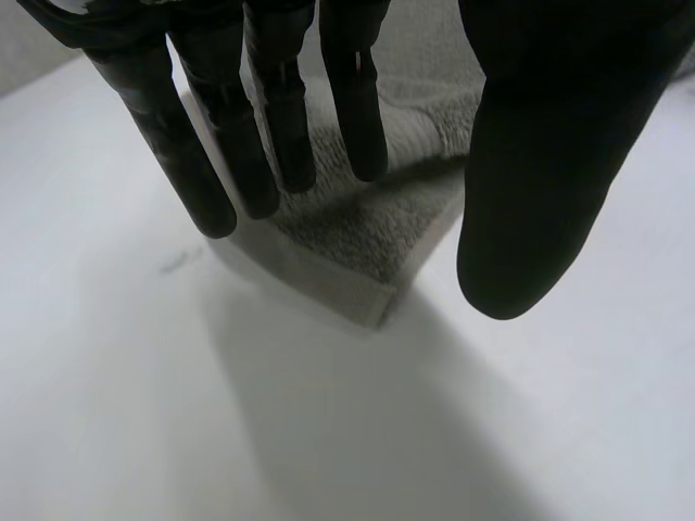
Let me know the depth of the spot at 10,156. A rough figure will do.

Around 44 centimetres

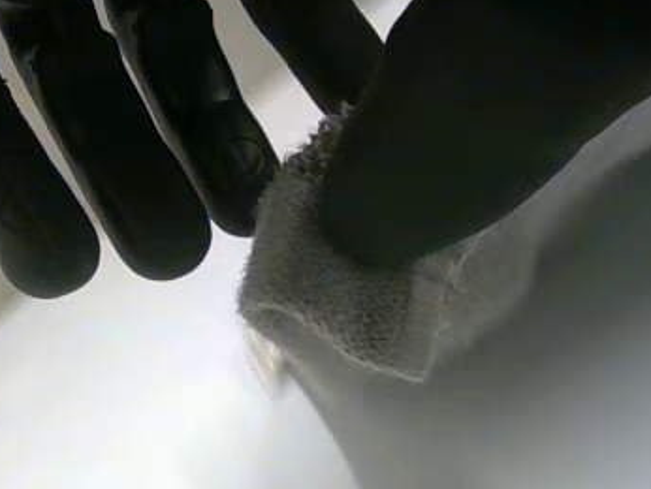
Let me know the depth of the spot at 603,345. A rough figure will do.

Around 28 centimetres

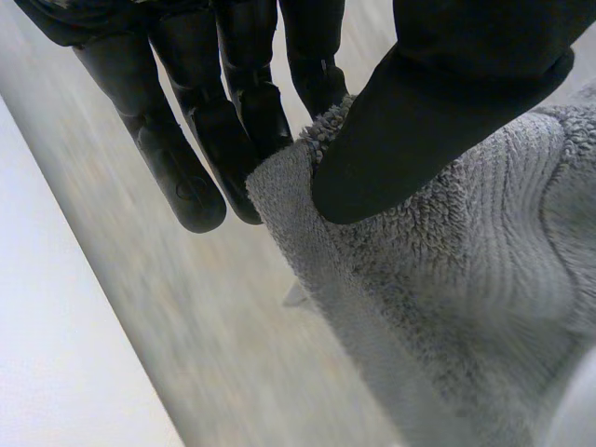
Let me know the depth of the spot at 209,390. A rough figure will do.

Around 58 centimetres

